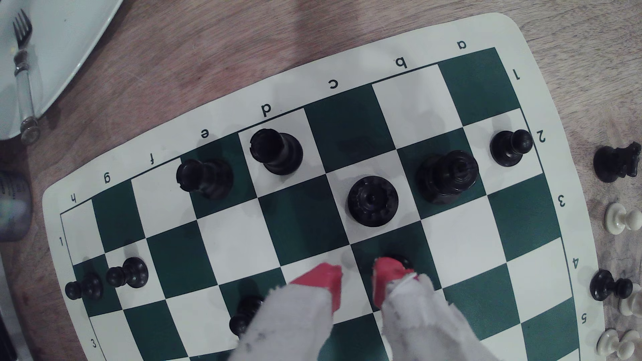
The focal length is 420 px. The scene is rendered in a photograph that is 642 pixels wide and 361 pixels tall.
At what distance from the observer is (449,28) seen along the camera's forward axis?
8.08 inches

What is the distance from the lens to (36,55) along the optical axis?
0.748 ft

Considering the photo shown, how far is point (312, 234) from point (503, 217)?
98mm

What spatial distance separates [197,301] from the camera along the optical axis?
0.690ft

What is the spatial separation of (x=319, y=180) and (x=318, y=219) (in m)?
0.020

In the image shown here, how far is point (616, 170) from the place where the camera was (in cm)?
17.7

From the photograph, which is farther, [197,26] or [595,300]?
[197,26]

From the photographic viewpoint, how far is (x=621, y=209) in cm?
18.5

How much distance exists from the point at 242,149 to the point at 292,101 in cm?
3.6

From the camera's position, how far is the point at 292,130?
0.689ft

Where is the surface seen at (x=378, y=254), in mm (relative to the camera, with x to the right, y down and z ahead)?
(20, 32, 203)

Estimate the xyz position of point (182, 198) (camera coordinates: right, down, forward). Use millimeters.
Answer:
(-85, 5, 214)

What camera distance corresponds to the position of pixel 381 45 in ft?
0.683

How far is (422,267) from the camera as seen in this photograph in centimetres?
20.1

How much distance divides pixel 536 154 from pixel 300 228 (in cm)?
13.1

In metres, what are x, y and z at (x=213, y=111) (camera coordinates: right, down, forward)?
(-0.068, -0.043, 0.215)

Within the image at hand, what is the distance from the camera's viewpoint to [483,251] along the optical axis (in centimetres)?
19.8

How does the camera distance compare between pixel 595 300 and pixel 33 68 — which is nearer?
pixel 595 300

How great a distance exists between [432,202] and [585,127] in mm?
106

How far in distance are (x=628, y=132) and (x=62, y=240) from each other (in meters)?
0.382

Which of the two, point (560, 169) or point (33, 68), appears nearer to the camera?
point (560, 169)
